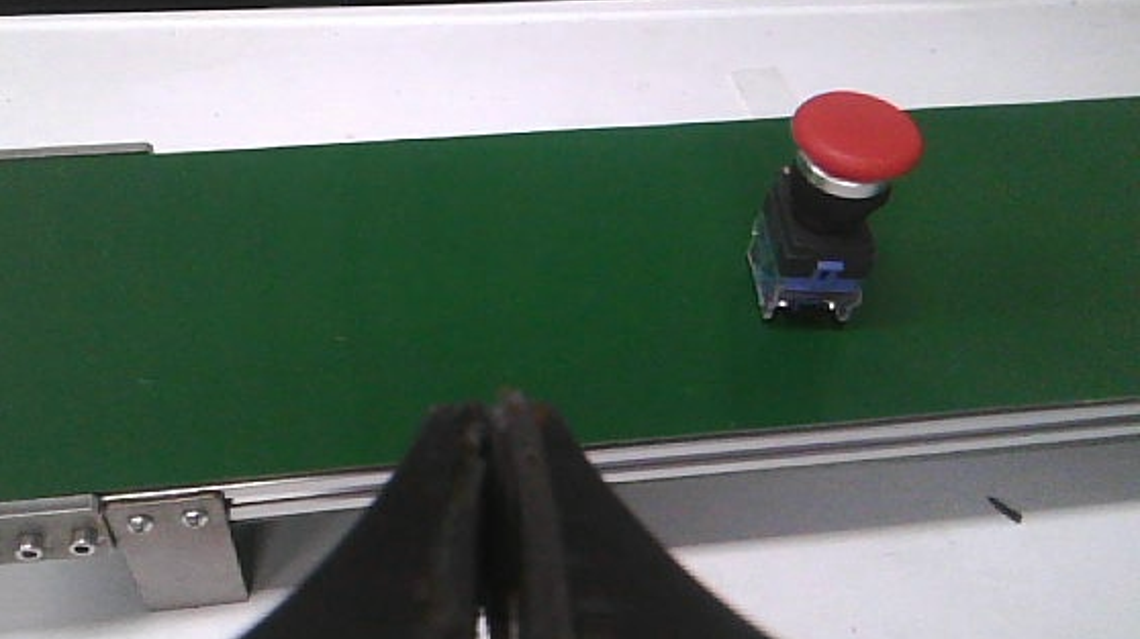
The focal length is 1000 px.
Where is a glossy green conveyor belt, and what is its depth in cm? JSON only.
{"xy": [184, 317], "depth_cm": 33.7}
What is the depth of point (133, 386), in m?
0.32
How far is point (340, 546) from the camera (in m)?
0.08
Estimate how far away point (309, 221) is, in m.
0.37
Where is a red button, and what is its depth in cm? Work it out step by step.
Pixel: (857, 137)
Edge pixels: (795, 137), (922, 137)
Span in the image = 922 - 795 = 127 px
Physical span ≈ 3.7 cm
Distance from the camera = focal length * physical span / span in the image = 1000 * 3.7 / 127 = 29.1 cm
